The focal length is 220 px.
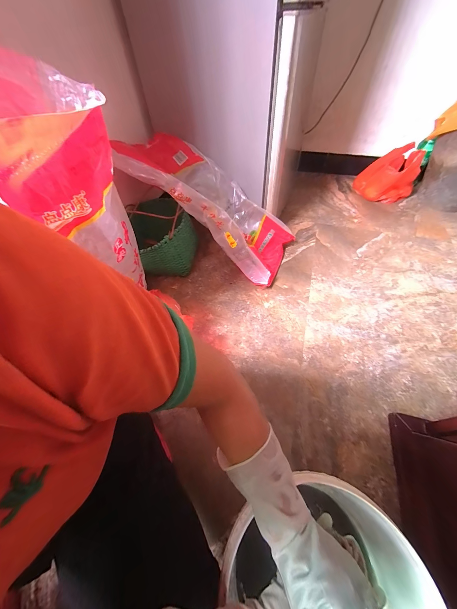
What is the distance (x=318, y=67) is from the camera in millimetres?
1016

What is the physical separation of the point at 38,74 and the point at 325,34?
1.151m

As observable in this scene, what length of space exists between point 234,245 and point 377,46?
1164 mm

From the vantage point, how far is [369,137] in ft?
4.135

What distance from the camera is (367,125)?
1224mm

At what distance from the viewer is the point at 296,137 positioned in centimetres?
125.2

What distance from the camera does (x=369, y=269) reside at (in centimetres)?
93.5

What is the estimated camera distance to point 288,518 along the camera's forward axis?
0.251 meters

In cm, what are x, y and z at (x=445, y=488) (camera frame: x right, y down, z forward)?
(49.2, 41.7, 49.8)

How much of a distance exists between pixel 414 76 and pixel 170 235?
4.601 ft

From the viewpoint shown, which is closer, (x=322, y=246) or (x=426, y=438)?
(x=426, y=438)

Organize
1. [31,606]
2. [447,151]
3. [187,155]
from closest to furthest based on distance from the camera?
[31,606], [187,155], [447,151]

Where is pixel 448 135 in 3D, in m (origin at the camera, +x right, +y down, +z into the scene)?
(1.004, -0.776, 1.007)

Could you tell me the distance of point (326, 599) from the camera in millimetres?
210

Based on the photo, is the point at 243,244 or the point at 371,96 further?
the point at 371,96

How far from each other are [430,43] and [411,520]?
179.1cm

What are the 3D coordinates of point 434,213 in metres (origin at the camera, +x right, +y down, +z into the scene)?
(1.077, -0.476, 1.151)

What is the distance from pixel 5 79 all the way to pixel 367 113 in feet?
5.008

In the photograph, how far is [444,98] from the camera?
3.495ft

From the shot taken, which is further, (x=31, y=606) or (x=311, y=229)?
(x=311, y=229)

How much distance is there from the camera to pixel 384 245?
1023 millimetres

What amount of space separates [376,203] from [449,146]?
0.330 m

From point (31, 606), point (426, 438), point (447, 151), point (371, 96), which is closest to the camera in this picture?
point (31, 606)
